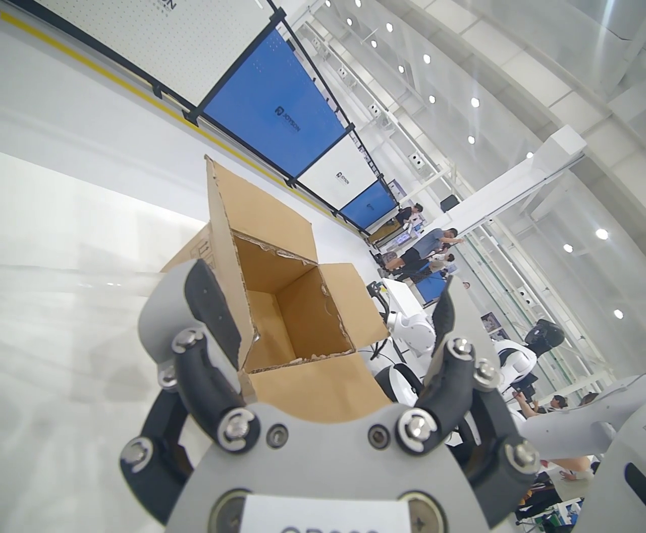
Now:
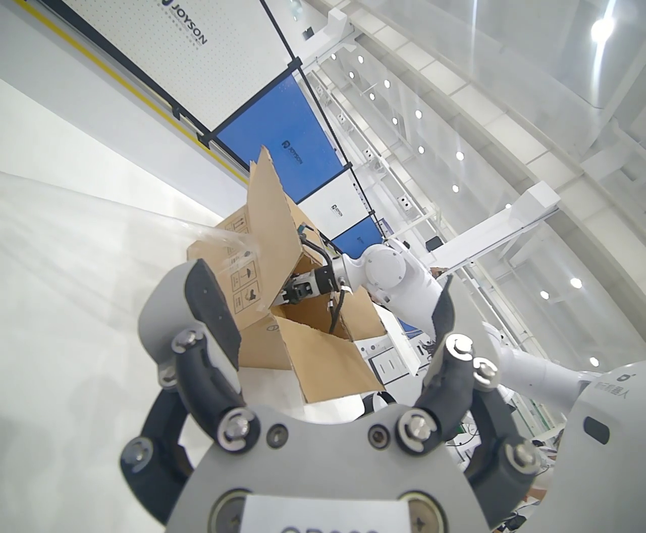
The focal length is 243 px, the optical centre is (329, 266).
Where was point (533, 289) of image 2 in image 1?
[556, 243]
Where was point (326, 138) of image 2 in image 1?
[323, 98]
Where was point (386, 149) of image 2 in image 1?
[394, 102]
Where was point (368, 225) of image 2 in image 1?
[377, 190]
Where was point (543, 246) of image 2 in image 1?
[568, 197]
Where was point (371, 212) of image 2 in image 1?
[380, 176]
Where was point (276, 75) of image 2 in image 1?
[258, 33]
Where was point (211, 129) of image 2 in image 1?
[196, 104]
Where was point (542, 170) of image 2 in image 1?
[566, 112]
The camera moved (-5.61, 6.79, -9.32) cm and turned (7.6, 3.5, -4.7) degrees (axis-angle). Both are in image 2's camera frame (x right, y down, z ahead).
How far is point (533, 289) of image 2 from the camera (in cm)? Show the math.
Match in image 1: (556, 243)
Lens distortion: too large to triangulate
Depth by eye ~ 600.4 cm
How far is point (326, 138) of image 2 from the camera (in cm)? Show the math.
Match in image 1: (323, 98)
Lens distortion: small
Corrected for the turn = (323, 98) rotated by (-7.6, -3.5, 4.7) degrees = (321, 141)
Disparity in x = 321 - 326 = -5 px, too small to triangulate
Depth by eye ~ 283.0 cm
